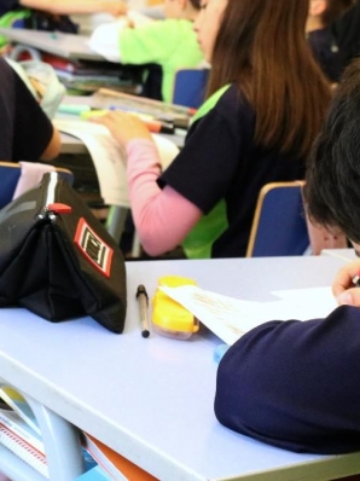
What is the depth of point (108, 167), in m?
2.33
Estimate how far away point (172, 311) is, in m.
1.19
